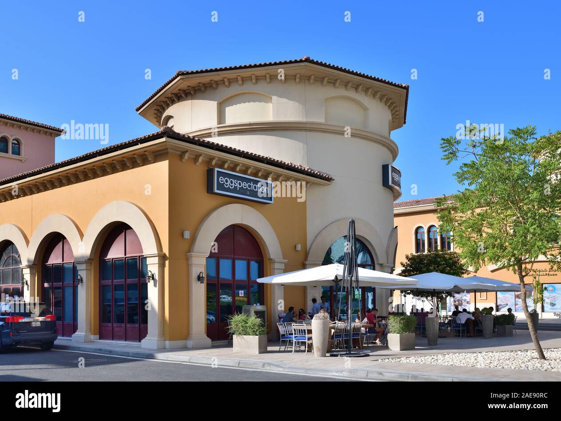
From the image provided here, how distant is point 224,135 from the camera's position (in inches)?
970

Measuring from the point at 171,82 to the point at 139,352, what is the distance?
13.0 metres

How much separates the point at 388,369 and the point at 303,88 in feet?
48.5

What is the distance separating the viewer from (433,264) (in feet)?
92.1

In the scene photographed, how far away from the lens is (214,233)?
18.9 metres

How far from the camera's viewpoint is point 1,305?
17719 millimetres

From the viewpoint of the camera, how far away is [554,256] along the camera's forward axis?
47.3 feet

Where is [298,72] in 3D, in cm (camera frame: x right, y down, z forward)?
(73, -568, 2386)

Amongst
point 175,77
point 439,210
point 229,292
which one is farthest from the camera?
point 175,77

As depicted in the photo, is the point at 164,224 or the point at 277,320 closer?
the point at 164,224

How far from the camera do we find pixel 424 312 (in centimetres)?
2516

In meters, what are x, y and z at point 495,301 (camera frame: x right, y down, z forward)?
(15.58, 6.63, 42.13)

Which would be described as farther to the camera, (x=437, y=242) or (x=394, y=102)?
(x=437, y=242)

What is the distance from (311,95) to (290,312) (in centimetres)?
998

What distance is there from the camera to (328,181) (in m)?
23.7

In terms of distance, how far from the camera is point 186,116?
25602mm

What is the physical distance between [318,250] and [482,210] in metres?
9.16

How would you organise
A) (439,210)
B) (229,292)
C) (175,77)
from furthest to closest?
(175,77), (229,292), (439,210)

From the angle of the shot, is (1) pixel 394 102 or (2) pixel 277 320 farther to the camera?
(1) pixel 394 102

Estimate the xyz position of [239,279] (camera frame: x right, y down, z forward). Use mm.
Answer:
(-1442, 2418, 20300)

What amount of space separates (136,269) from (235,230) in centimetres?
362

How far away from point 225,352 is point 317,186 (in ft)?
30.7

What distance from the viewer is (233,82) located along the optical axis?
24.4m
